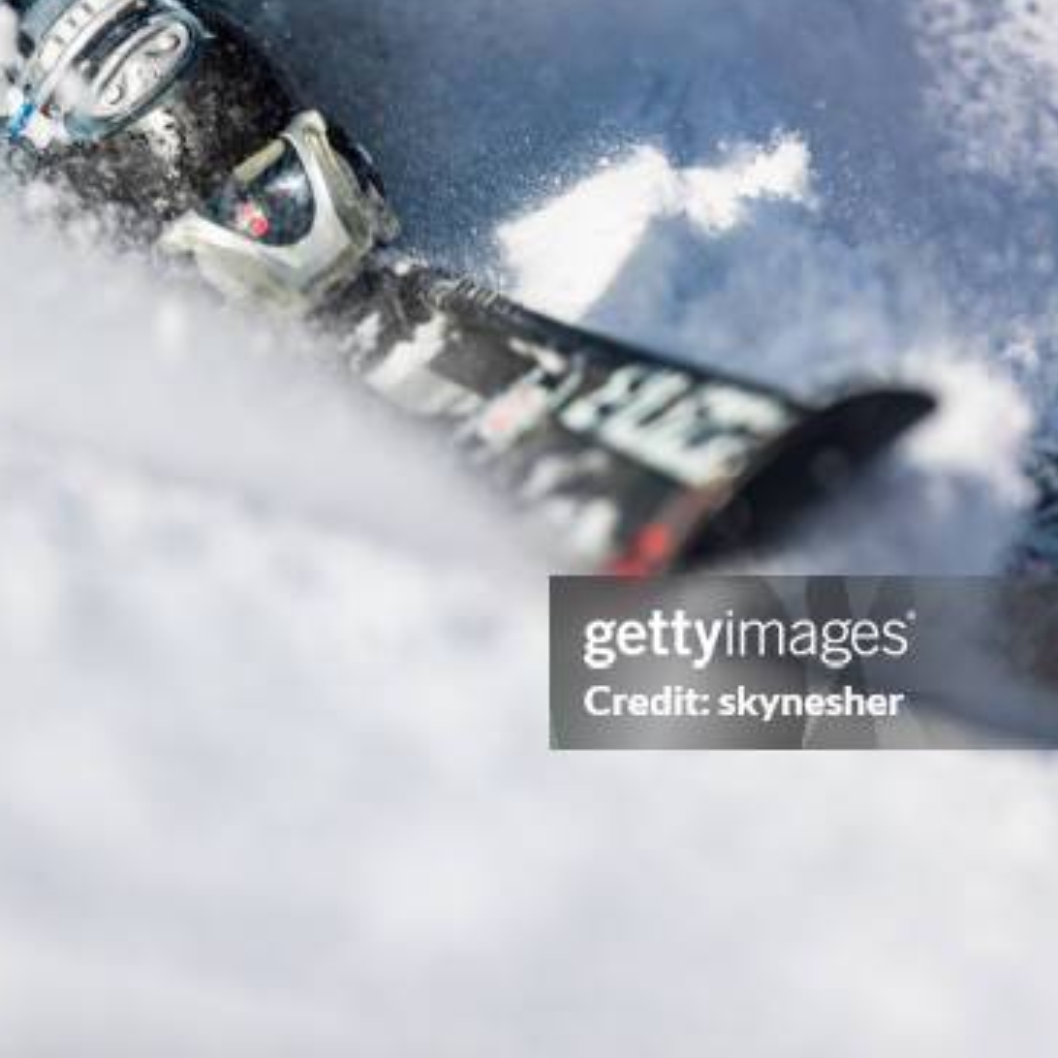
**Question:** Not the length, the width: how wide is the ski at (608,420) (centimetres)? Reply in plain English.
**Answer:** In reality, the ski at (608,420) is 12.9 cm wide.

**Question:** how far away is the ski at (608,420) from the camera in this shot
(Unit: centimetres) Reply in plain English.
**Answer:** The ski at (608,420) sits 89.9 cm from the camera.

